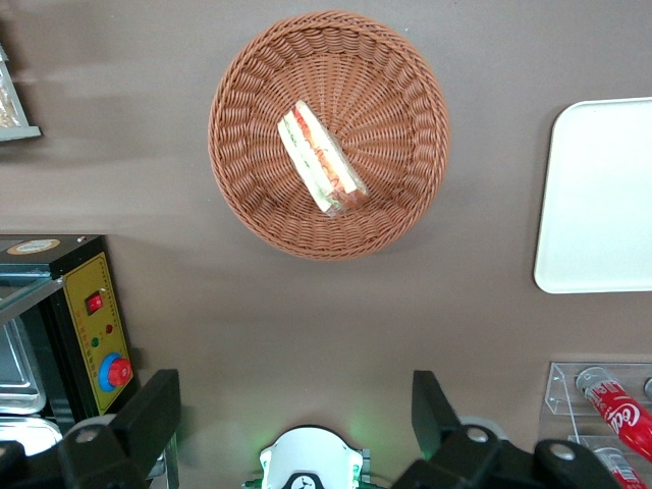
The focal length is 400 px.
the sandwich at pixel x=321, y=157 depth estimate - 18 inches
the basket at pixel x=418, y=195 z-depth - 20 inches
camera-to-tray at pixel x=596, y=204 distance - 21 inches
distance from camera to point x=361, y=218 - 22 inches
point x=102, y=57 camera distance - 20 inches
